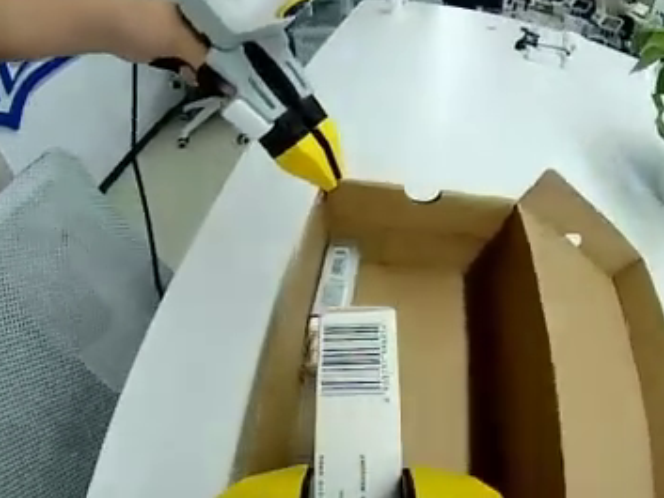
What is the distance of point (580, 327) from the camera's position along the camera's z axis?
22.8 cm

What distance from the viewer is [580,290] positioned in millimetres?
259

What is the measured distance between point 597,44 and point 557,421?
5.571 ft

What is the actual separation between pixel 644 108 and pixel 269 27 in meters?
0.987

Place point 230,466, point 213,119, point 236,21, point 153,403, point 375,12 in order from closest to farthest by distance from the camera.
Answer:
point 236,21 → point 230,466 → point 153,403 → point 375,12 → point 213,119

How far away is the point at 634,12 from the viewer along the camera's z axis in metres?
3.375

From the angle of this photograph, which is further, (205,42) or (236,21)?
(205,42)

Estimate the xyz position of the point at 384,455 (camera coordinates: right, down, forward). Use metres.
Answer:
(0.016, 0.063, 0.108)

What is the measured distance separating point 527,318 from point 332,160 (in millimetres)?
177

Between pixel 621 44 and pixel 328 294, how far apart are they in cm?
557.8

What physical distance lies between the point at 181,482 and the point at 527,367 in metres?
0.244

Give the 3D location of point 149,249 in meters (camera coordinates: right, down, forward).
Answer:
(-0.174, -0.004, 0.350)

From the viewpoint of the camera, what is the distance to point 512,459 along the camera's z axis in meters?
0.197

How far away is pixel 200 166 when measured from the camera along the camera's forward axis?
72.51 inches

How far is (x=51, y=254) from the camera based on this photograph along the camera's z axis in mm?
266

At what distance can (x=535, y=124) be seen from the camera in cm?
56.8

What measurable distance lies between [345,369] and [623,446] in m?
0.222

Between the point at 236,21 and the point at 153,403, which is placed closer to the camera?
the point at 236,21

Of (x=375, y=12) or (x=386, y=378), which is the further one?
(x=375, y=12)

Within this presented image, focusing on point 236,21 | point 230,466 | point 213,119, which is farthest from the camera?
point 213,119

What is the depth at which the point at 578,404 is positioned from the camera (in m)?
0.180

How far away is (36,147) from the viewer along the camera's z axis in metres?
1.211

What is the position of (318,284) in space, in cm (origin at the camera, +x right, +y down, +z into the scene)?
(-1.0, 2.7, 30.5)
